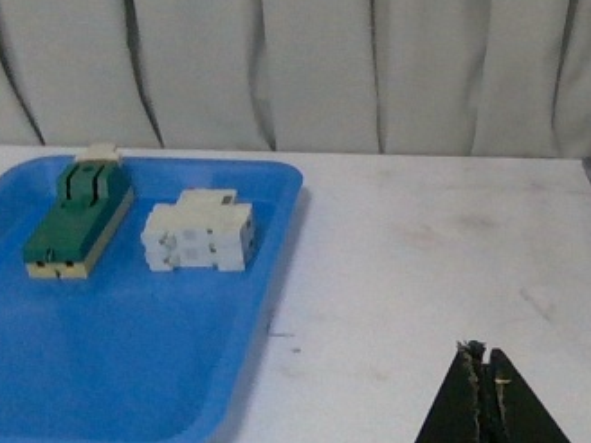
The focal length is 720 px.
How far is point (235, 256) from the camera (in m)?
0.55
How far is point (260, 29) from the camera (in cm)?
66.5
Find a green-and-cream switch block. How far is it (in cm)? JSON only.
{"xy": [78, 222], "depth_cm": 55.9}
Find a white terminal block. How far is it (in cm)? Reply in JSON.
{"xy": [199, 236], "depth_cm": 54.2}
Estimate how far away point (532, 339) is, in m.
0.50
